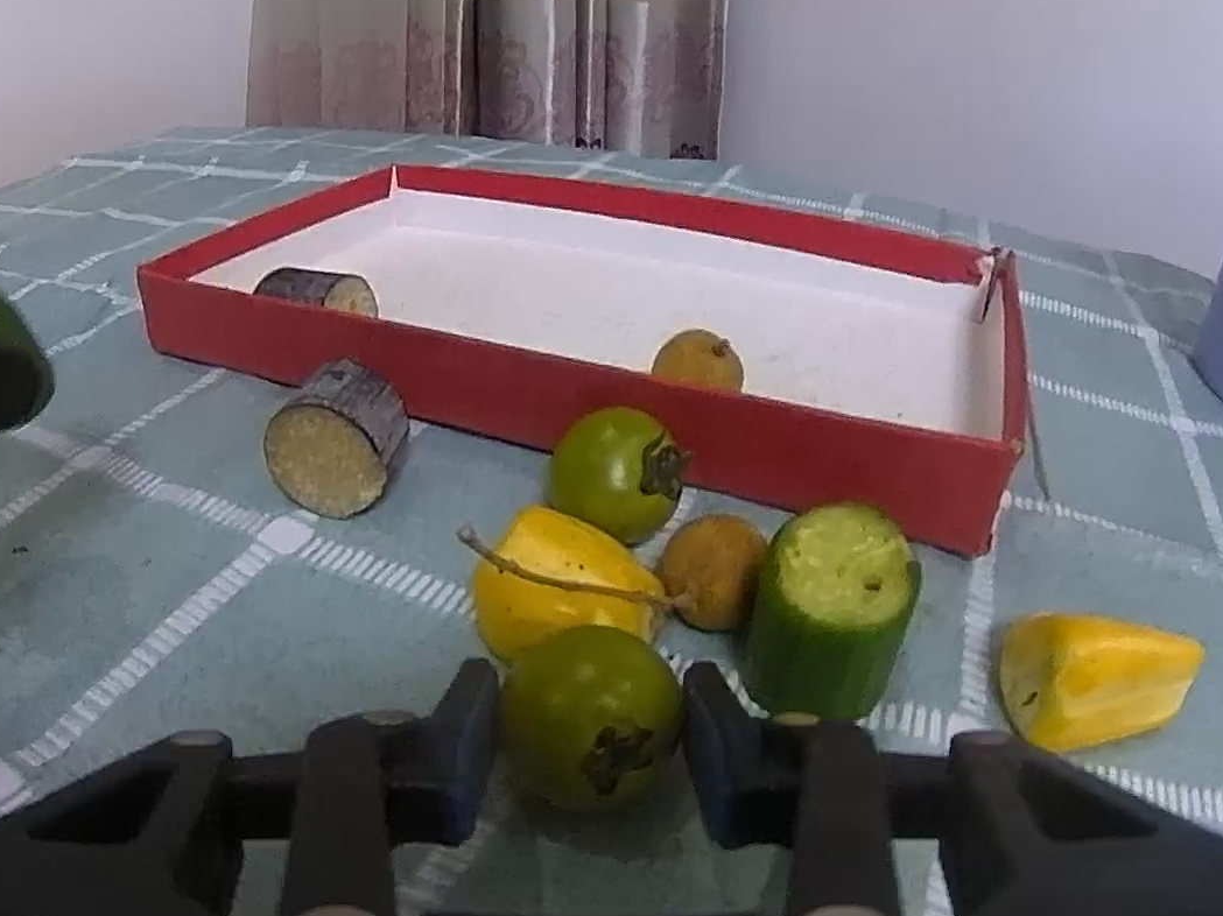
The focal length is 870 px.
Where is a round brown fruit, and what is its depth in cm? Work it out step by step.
Position in the image: (711, 558)
Edge pixels: (693, 625), (724, 514)
Size in pixels = sqrt((724 - 693)**2 + (625 - 514)**2) = 115 px
True size ~ 2.6 cm
Distance from the camera = focal length * true size / size in pixels = 870 * 2.6 / 115 = 19.7 cm
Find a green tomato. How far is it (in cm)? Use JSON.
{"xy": [589, 700], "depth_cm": 12.9}
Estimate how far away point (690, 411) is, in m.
0.228
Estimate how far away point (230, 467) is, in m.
0.253
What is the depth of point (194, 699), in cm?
17.4
